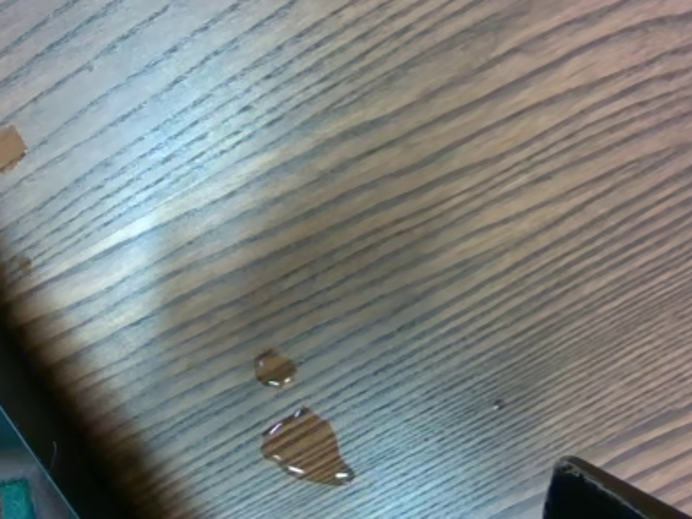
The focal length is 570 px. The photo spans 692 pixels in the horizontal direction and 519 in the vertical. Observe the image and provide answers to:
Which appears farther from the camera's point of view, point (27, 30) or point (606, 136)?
point (606, 136)

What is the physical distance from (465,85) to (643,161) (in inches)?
2.77

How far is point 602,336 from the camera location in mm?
227

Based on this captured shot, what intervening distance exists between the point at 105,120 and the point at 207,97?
0.036 metres

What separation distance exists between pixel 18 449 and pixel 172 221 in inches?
4.08

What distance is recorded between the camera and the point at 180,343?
0.203m

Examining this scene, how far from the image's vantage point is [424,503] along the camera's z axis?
22.7 centimetres

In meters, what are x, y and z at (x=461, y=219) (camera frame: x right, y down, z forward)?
(0.040, -0.014, 0.212)

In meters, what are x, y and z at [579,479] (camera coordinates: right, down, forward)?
(0.035, 0.033, 0.090)

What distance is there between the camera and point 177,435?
8.19 inches

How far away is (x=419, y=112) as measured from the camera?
204 mm

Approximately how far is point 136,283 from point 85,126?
57 millimetres

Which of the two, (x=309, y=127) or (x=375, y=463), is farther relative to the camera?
(x=375, y=463)

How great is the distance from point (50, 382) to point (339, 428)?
0.110m

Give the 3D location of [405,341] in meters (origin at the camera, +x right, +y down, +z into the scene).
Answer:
(0.021, 0.030, 0.216)

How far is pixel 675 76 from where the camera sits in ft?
0.710

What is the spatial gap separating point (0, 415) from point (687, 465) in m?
0.265

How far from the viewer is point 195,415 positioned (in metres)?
0.208

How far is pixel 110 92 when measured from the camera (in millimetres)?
187

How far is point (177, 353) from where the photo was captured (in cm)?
20.3
